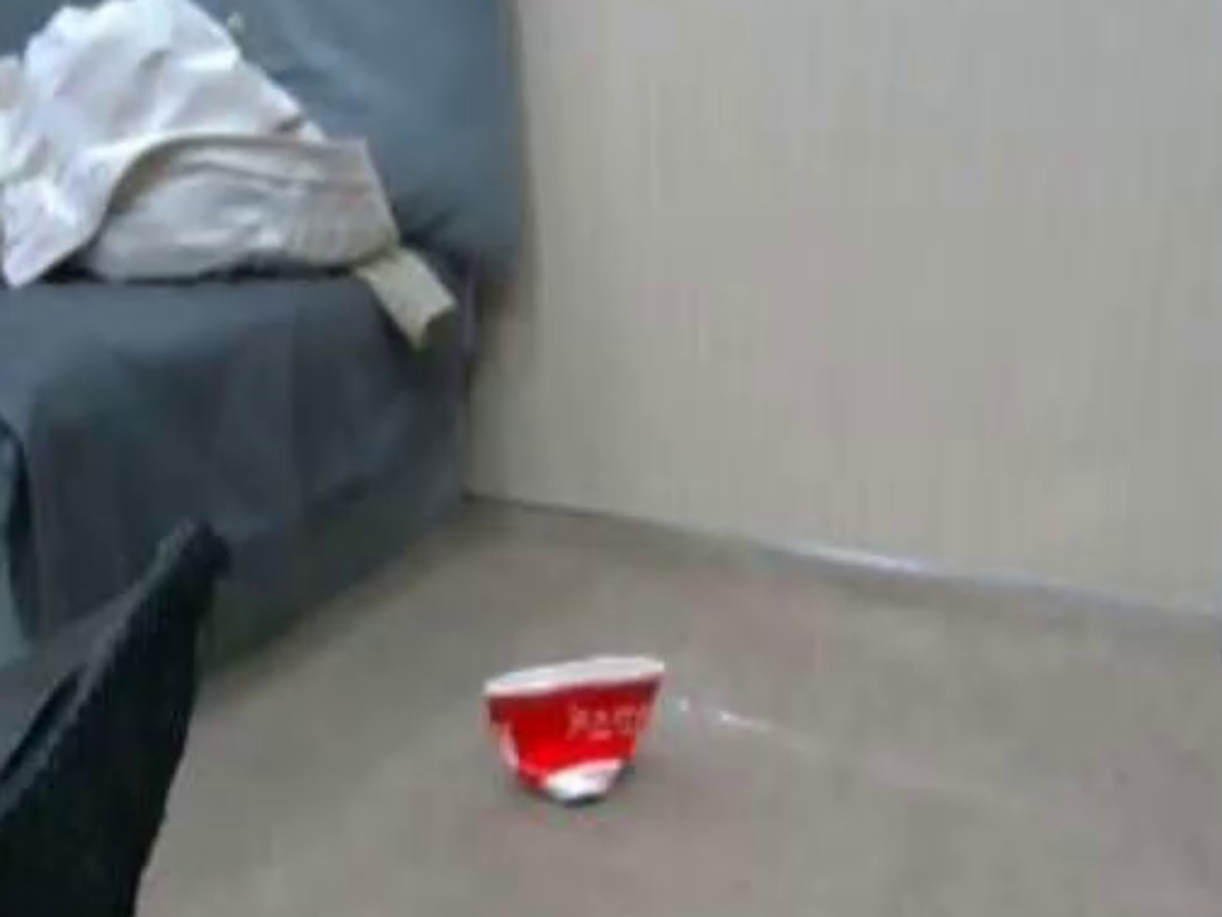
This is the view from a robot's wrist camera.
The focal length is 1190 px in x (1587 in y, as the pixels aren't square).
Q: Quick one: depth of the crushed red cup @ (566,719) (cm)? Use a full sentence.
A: Seen from the camera, the crushed red cup @ (566,719) lies at a depth of 103.2 centimetres.
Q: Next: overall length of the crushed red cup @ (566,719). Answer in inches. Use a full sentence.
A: At its longest, the crushed red cup @ (566,719) measures roughly 5.2 inches.
